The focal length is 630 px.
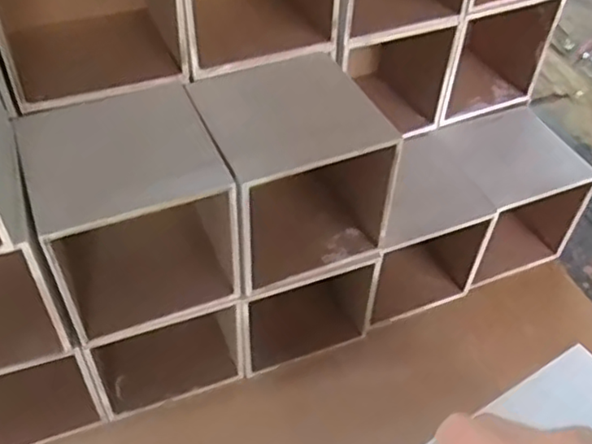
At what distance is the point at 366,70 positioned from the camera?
0.656 m

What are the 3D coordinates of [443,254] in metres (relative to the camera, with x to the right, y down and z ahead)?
(0.148, 0.032, 0.631)

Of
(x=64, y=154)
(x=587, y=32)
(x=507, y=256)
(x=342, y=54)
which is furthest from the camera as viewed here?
(x=587, y=32)

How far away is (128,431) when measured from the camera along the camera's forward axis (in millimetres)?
490

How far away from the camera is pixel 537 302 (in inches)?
22.89

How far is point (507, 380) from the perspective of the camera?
53.9cm

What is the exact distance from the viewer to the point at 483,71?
2.082 ft

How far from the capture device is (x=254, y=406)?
504 mm

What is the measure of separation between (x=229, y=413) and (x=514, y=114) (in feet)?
1.232

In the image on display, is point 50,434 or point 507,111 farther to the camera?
point 507,111

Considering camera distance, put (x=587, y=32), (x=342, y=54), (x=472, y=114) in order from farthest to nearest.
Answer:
1. (x=587, y=32)
2. (x=472, y=114)
3. (x=342, y=54)

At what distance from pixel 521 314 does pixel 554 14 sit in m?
0.271

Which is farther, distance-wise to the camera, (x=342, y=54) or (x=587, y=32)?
(x=587, y=32)

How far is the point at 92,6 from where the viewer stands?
479 mm

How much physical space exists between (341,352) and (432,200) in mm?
152

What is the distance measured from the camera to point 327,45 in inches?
18.49

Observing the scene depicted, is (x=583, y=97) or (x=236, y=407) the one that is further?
(x=583, y=97)

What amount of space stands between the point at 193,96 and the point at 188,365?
228 millimetres

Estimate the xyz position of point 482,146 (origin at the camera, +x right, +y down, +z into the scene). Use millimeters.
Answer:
(169, -68, 571)

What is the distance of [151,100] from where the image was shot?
16.80 inches

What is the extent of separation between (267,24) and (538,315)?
350 mm

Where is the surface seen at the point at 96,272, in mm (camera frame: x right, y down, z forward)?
(-136, 34, 430)

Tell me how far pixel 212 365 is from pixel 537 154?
34.3 cm
